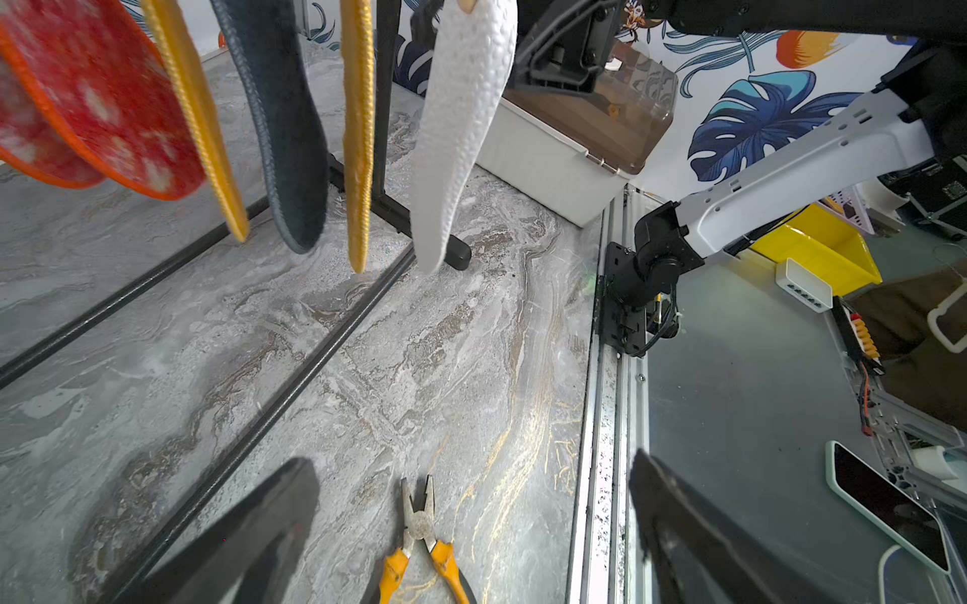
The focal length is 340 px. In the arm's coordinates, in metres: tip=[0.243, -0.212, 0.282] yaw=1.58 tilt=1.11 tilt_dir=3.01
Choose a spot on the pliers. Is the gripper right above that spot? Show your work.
Pliers: at (418, 529)
Spot straight below the gripper: (392, 523)
Offset right in the image ≈ 0.022 m
Offset up in the image ≈ -0.004 m
Image right, in the arm's axes = (cos(yaw), sin(yaw)) = (cos(1.58), sin(1.58)) = (-0.009, 1.000)
Image up, in the arm's axes = (-sin(yaw), cos(yaw)) = (-1.000, -0.009)
Move = offset right · image right + offset up · image up = 0.022 · (-0.009, 1.000) + (-0.004) · (-1.000, -0.009) = (0.004, 0.022) m
Goal = tip + move = (0.243, -0.212) + (0.004, 0.022) = (0.247, -0.190) m
Length of the move = √(0.004² + 0.022²) = 0.022 m
Lined up (within 0.02 m)? 0.022 ≥ 0.02, so no
